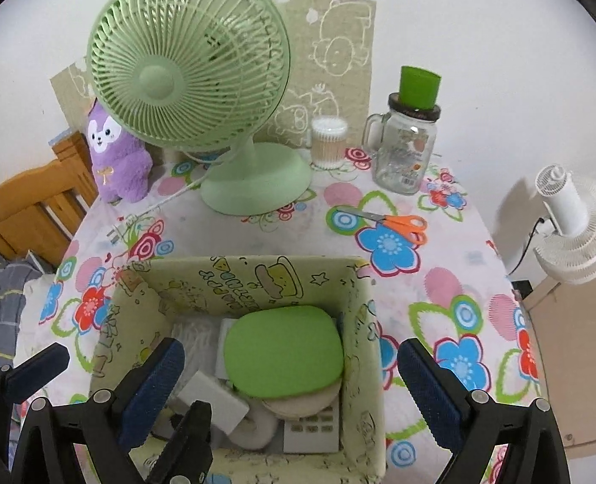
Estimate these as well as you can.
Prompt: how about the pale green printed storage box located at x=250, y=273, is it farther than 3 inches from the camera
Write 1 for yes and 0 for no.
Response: 1

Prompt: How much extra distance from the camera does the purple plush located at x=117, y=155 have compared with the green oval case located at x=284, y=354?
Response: about 6 inches

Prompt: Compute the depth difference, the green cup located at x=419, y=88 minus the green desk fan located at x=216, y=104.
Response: about 2 inches

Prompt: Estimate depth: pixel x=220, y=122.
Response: about 8 inches

